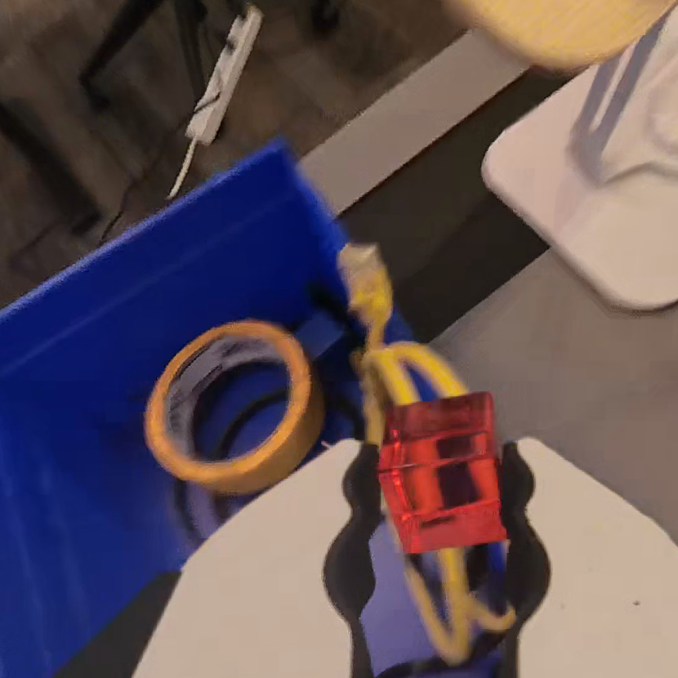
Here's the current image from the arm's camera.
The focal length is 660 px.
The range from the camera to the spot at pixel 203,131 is 158cm.
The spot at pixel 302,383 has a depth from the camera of 37cm.
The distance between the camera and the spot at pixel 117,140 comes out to 193cm.
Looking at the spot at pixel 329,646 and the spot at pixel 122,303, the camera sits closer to the spot at pixel 329,646.
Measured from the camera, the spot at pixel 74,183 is 185cm away.
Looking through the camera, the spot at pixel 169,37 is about 207cm away.
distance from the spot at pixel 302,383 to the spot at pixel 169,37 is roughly 191cm
